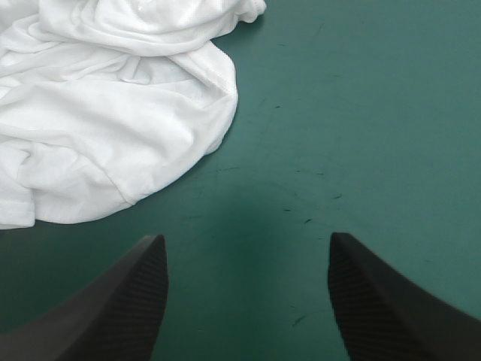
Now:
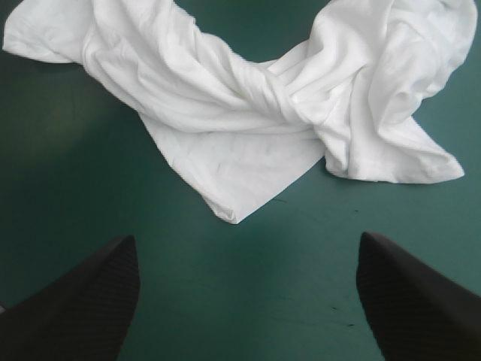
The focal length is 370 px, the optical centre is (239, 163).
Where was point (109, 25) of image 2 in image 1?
out of view
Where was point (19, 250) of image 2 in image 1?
out of view
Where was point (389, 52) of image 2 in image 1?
out of view
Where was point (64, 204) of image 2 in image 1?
out of view
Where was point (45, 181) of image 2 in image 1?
out of view
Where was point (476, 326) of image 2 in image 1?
on the gripper
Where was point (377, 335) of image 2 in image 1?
on the gripper
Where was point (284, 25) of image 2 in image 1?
out of view
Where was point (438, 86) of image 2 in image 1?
out of view
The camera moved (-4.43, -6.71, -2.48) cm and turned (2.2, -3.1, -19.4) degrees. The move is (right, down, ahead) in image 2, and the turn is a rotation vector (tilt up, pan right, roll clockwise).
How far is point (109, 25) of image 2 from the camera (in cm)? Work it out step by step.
Same point in image 1: out of view, so can't triangulate
Depth ≈ 35.7 cm
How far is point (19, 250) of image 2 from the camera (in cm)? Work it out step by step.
Same point in image 1: out of view, so can't triangulate
Depth ≈ 35.1 cm
